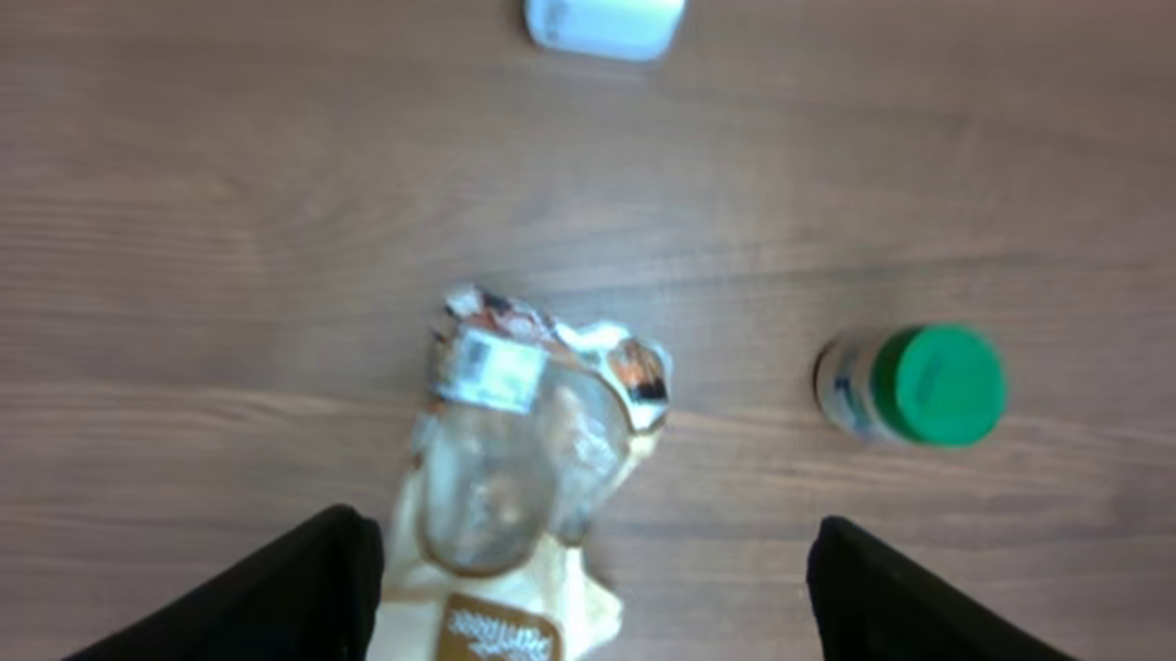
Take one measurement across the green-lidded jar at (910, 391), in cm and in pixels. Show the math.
Physical span ~ 6.2 cm
Opposite edges: (910, 327), (910, 443)
Span in the image = 443 - 327 = 116 px
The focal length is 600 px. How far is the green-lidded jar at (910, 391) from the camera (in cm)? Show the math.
Distance from the camera = focal length * physical span / span in the image = 600 * 6.2 / 116 = 32.1 cm
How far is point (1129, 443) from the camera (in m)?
0.424
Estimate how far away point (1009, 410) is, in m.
0.412
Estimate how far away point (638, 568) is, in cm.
36.5
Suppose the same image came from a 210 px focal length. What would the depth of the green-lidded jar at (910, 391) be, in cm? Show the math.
Distance from the camera = focal length * physical span / span in the image = 210 * 6.2 / 116 = 11.2 cm
